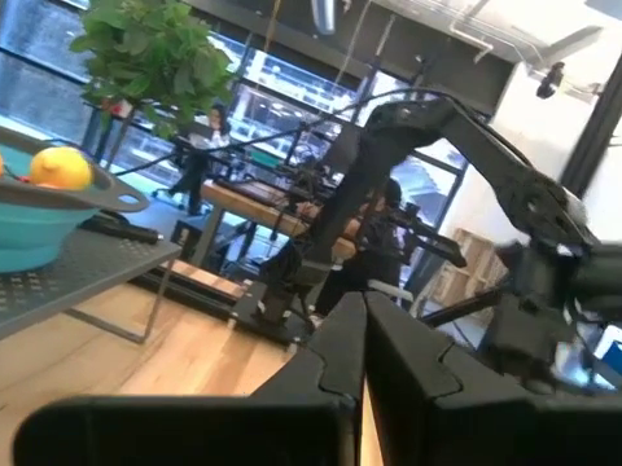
The depth of the spot at (x=101, y=57) is 0.5 metres.
From the camera, the spot at (x=433, y=198) is more distant than the spot at (x=607, y=247) by 4.2 metres.
Looking through the camera, the spot at (x=561, y=110) is about 4.0 metres away.
Between the spot at (x=518, y=104) and the spot at (x=416, y=357), the greater distance from the camera belongs to the spot at (x=518, y=104).
The camera sees the spot at (x=322, y=62) at a depth of 4.2 metres.
distance from the spot at (x=561, y=110) to the spot at (x=322, y=62) is roughly 2.4 metres
The estimated distance from the spot at (x=101, y=57) to the spot at (x=433, y=198) is 4.3 metres.
Going straight from the spot at (x=607, y=247) to the spot at (x=416, y=357) covers 0.4 metres.
